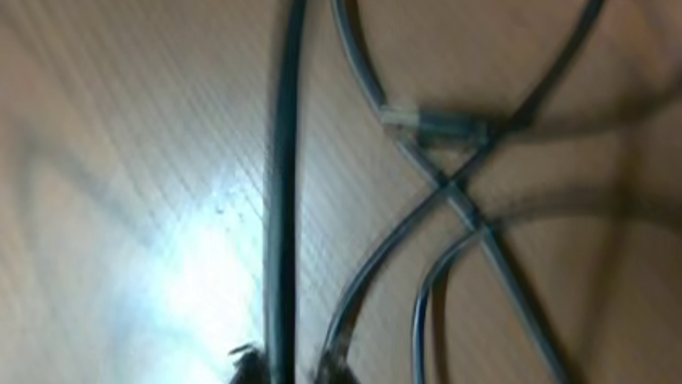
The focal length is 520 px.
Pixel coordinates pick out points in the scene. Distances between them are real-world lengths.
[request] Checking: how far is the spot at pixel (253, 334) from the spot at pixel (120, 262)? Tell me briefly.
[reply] It's about 74 millimeters.
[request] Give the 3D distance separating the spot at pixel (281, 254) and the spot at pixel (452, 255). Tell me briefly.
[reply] It's about 68 millimeters.
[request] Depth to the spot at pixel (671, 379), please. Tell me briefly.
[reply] It's about 183 millimeters away.
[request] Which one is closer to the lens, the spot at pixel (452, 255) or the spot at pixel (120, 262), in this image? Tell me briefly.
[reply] Looks like the spot at pixel (452, 255).
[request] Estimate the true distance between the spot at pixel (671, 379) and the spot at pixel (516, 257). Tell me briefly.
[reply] Just about 62 millimeters.
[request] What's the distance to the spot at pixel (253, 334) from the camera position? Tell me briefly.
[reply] Roughly 219 millimeters from the viewpoint.
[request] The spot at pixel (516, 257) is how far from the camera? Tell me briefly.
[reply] It's roughly 193 millimeters from the lens.
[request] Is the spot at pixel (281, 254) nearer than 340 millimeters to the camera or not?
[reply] Yes
